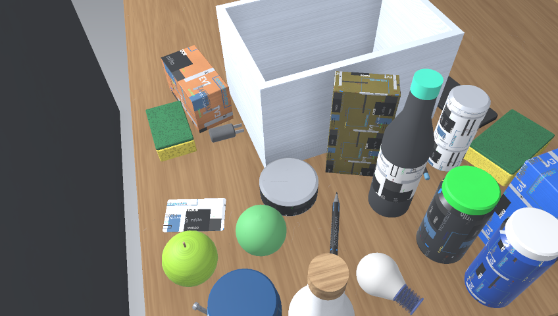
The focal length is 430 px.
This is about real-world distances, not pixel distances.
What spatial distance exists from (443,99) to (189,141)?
436mm

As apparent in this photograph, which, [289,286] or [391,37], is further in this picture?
[391,37]

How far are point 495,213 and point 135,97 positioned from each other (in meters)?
0.61

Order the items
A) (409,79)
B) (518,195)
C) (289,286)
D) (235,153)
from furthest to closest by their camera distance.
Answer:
(235,153) > (409,79) > (289,286) > (518,195)

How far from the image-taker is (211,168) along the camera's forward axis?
67.0cm

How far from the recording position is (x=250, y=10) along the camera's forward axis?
662 mm

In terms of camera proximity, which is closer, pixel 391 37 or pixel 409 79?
pixel 409 79

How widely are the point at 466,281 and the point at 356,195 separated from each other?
18.4 centimetres

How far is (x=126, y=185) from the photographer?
5.214ft

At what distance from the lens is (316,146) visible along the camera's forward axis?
2.173 feet

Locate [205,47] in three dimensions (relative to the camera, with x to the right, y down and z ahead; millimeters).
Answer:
(-147, -223, 861)

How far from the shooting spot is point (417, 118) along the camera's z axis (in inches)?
18.56

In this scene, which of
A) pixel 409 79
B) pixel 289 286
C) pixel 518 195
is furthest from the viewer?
pixel 409 79

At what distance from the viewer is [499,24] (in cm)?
88.7

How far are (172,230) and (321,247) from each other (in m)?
0.21

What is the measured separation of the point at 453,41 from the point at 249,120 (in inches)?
12.41

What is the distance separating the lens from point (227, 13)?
63.4cm

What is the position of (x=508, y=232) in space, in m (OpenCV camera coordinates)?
(0.233, 0.076, 0.437)

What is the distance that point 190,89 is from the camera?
2.217 feet

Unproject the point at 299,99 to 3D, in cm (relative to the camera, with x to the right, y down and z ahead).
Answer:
(2.8, -7.7, 57.0)

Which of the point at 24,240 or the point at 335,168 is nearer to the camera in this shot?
the point at 335,168

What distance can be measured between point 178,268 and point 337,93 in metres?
0.29

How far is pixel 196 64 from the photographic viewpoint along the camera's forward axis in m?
0.71
